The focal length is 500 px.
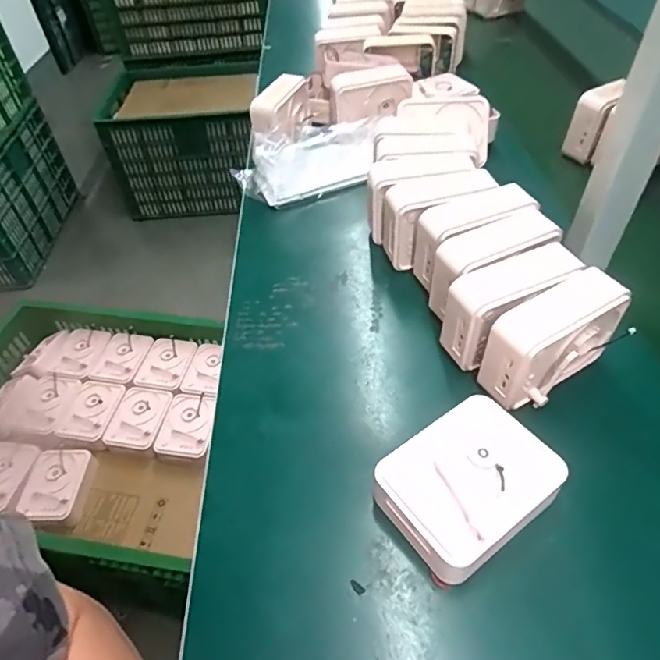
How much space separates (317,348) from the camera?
0.53 meters

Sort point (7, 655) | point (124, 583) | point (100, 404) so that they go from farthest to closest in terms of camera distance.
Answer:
point (100, 404) > point (124, 583) > point (7, 655)

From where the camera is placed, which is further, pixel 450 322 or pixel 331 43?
pixel 331 43

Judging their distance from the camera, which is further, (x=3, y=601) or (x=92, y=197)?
(x=92, y=197)

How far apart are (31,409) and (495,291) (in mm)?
911

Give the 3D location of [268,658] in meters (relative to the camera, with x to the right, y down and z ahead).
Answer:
(-0.044, 0.235, 0.356)

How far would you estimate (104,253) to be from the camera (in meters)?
1.91

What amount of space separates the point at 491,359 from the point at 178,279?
1812 millimetres

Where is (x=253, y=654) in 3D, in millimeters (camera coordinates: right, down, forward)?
(-55, 234, 358)

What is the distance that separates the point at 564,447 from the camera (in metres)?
0.45

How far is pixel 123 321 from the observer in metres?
1.06

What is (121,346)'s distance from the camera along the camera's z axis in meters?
1.04

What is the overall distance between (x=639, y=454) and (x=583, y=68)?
1086 millimetres

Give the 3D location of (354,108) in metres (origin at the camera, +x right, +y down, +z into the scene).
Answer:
(0.038, -0.341, 0.767)

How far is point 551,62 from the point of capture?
120.2cm

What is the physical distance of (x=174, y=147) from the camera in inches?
68.89

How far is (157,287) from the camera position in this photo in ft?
6.70

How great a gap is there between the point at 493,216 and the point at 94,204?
1842 mm

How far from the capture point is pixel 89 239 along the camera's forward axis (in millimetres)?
1871

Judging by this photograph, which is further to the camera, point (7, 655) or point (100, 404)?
point (100, 404)

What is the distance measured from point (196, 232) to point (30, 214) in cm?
57.3

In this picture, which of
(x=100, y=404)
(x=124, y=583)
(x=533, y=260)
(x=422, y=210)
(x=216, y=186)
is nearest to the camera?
(x=533, y=260)

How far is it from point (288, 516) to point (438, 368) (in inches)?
8.18
